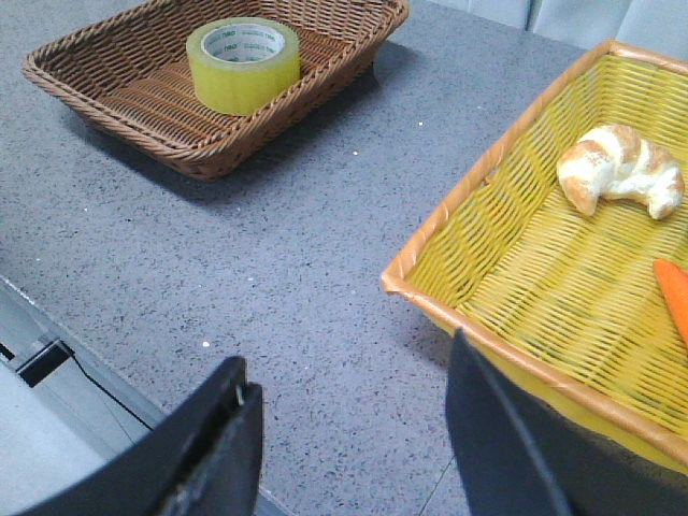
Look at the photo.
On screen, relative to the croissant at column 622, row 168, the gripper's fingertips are lower.
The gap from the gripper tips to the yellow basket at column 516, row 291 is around 11.7 inches.
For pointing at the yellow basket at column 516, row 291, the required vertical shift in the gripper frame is down.
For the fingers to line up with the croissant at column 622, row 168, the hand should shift 8.7 inches right.
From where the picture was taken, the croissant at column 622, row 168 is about 16.9 inches away.
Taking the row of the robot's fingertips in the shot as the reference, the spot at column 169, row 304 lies above it.
